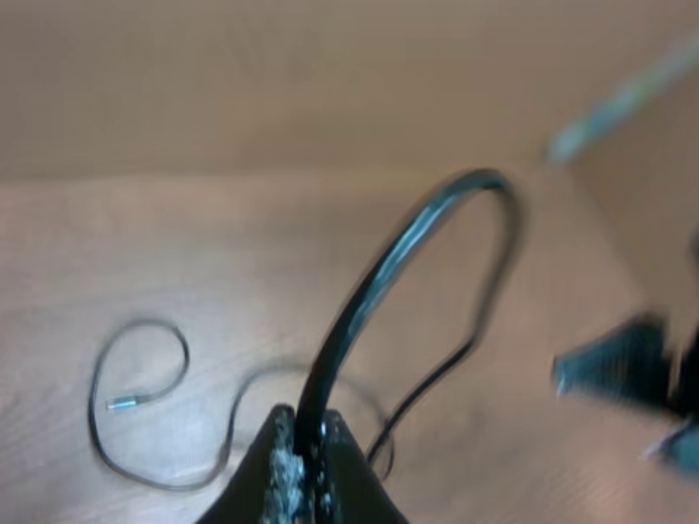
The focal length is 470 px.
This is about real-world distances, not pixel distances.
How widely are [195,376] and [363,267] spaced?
0.293 m

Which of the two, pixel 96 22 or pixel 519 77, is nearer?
pixel 96 22

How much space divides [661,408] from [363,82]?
480mm

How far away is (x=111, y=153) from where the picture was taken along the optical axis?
0.556 metres

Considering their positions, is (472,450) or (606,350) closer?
(606,350)

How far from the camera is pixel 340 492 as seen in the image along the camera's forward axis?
61mm

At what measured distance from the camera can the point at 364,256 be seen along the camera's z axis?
718 millimetres

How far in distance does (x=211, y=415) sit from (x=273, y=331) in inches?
5.05

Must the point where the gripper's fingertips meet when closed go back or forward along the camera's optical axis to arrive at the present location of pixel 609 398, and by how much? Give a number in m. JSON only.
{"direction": "forward", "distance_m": 0.218}

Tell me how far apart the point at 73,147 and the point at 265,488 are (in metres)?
0.582

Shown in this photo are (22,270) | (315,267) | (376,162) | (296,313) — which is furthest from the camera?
(376,162)

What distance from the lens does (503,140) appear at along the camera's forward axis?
36.58 inches

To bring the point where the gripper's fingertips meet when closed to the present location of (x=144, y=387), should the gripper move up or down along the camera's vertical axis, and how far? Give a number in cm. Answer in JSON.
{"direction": "down", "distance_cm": 10.3}

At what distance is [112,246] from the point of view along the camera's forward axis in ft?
1.795

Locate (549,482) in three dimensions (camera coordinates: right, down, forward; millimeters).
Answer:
(283, 314, 692)

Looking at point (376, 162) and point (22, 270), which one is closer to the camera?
point (22, 270)

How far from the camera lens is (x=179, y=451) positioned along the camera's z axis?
487 mm

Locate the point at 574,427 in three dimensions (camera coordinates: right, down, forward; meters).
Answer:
(0.347, 0.257, 0.759)

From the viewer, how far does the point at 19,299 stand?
476 millimetres

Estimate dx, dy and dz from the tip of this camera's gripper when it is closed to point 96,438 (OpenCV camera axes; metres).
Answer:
(-0.246, 0.144, 0.359)

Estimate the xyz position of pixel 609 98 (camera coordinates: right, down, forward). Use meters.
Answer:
(0.487, -0.309, 0.926)

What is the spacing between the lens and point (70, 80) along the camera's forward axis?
0.445 m

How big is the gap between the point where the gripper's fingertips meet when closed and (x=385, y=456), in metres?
0.543

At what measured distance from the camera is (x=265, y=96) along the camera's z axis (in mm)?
572

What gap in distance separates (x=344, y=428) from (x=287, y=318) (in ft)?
1.775

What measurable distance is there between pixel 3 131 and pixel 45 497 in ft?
1.212

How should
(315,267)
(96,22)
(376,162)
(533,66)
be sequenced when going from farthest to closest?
(376,162) > (533,66) > (315,267) > (96,22)
